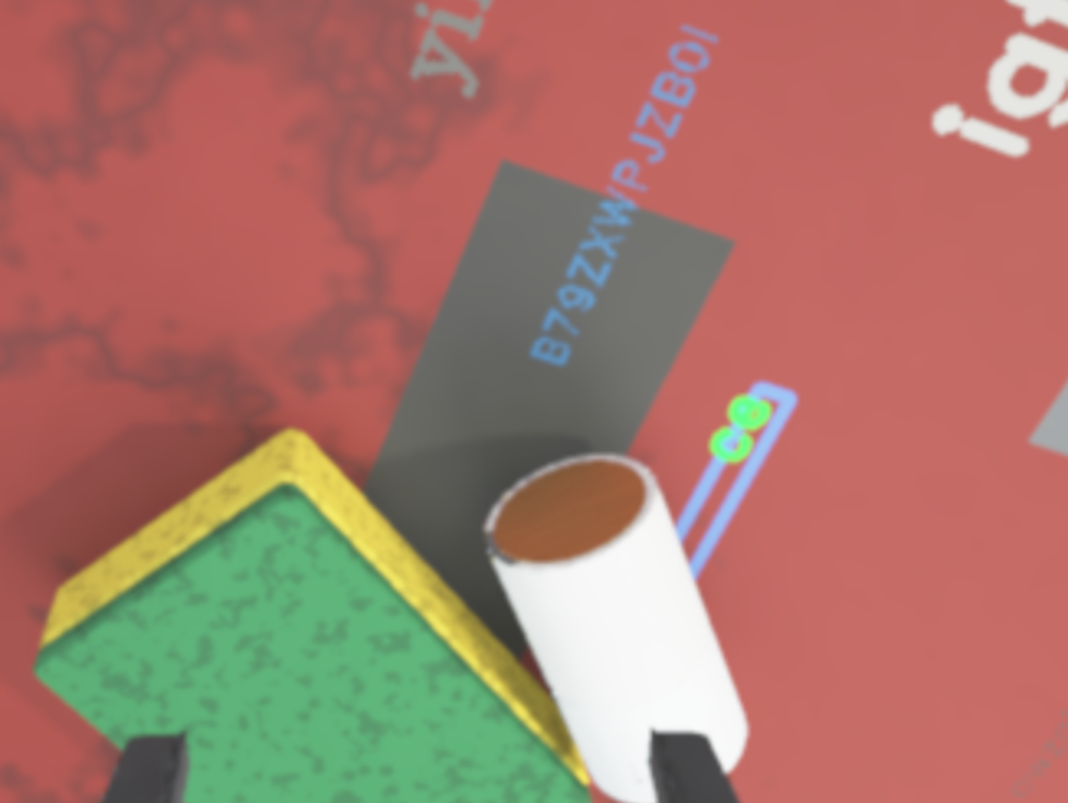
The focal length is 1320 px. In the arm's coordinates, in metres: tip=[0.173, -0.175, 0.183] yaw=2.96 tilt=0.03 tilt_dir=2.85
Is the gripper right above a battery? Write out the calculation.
Battery: pixel (614, 614)
Going straight down, the gripper lands at: (397, 395)
Gap right in the picture ≈ 0.037 m
Gap up in the picture ≈ -0.028 m
Picture right, in the arm's axes = (cos(yaw), sin(yaw)) = (cos(2.96), sin(2.96)) = (-0.984, 0.181)
Picture up, in the arm's axes = (-sin(yaw), cos(yaw)) = (-0.181, -0.984)
Move = gap right × picture right + gap up × picture up = 0.037 × (-0.984, 0.181) + (-0.028) × (-0.181, -0.984) = (-0.031, 0.034) m
Target = tip + move = (0.173, -0.175) + (-0.031, 0.034) = (0.142, -0.141) m
Distance to move = √((-0.031)² + 0.034²) = 0.046 m
Lined up (within 0.02 m)? 0.046 ≥ 0.02, so no
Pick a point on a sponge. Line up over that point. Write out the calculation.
Sponge: pixel (319, 693)
Going straight down, the gripper lands at: (397, 395)
Gap right in the picture ≈ -0.016 m
Gap up in the picture ≈ -0.050 m
Picture right, in the arm's axes = (cos(yaw), sin(yaw)) = (cos(2.96), sin(2.96)) = (-0.984, 0.181)
Picture up, in the arm's axes = (-sin(yaw), cos(yaw)) = (-0.181, -0.984)
Move = gap right × picture right + gap up × picture up = -0.016 × (-0.984, 0.181) + (-0.050) × (-0.181, -0.984) = (0.025, 0.046) m
Target = tip + move = (0.173, -0.175) + (0.025, 0.046) = (0.198, -0.129) m
Distance to move = √(0.025² + 0.046²) = 0.052 m
Lined up before moving (within 0.02 m)? 0.052 ≥ 0.02, so no
